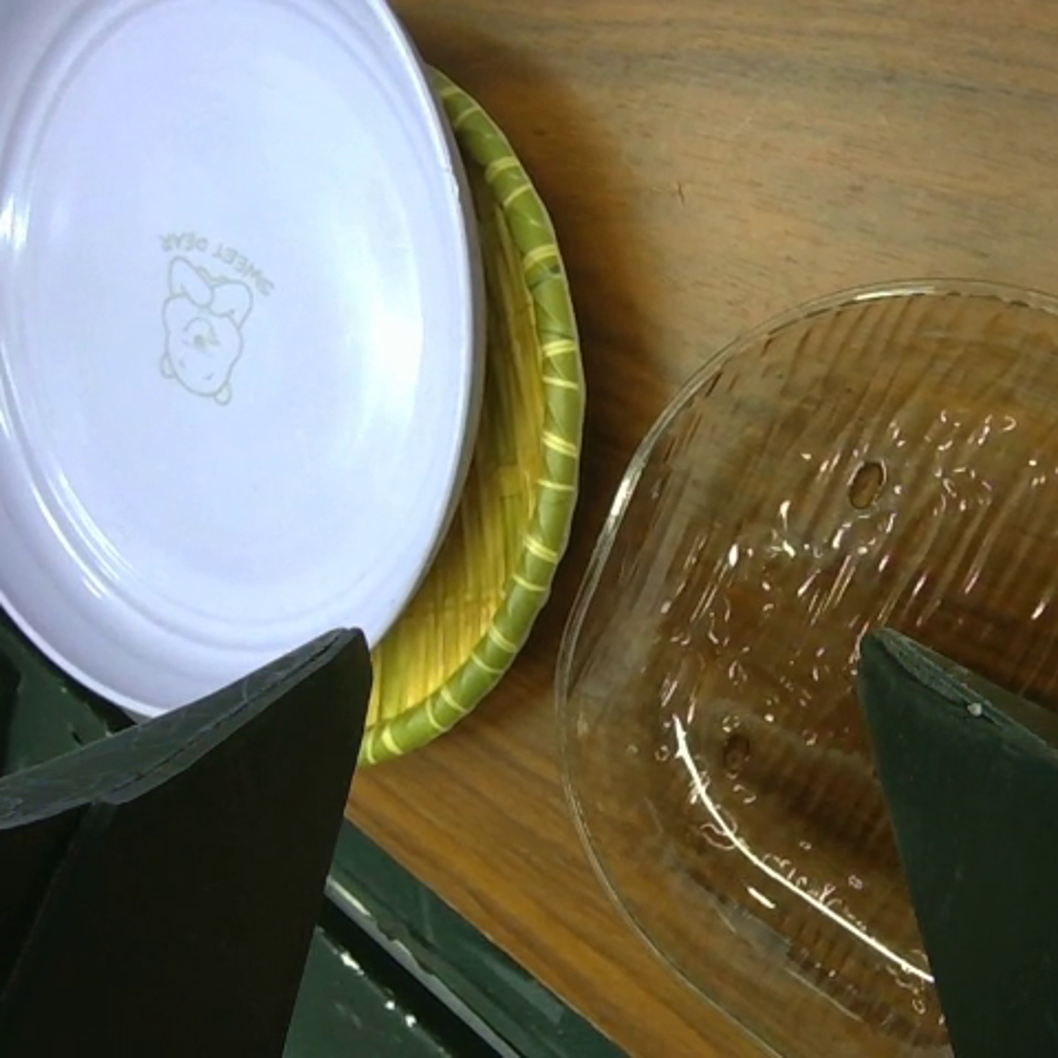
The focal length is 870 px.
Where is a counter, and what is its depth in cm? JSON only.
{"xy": [821, 131], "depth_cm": 16.5}
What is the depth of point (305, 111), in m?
0.20
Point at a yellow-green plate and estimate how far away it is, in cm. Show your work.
Position in the image: (523, 474)
Endpoints: (458, 722), (516, 156)
Size in the image = √((516 − 458)² + (722 − 156)²) = 569 px
True size ≈ 12.0 cm
Depth = focal length × true size / size in the image = 870 × 12.0 / 569 = 18.3 cm
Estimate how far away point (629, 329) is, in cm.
18.9
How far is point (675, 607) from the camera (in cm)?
18.3
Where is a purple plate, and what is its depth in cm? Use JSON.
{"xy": [184, 309], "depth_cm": 22.5}
